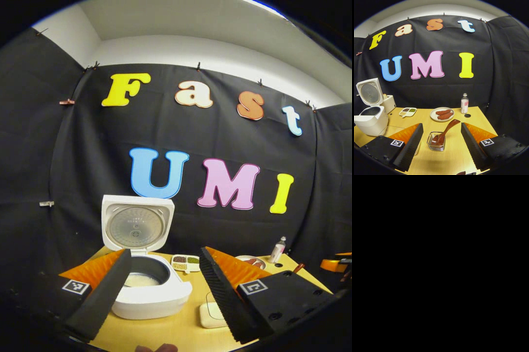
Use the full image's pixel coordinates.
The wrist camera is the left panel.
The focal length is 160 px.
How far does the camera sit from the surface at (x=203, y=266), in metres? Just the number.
0.122
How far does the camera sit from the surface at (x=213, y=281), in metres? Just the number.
0.090
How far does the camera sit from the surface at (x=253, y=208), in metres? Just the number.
0.865
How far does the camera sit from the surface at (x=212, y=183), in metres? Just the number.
0.861
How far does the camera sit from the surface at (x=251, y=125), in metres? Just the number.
0.876
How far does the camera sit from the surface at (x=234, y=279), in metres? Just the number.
0.077
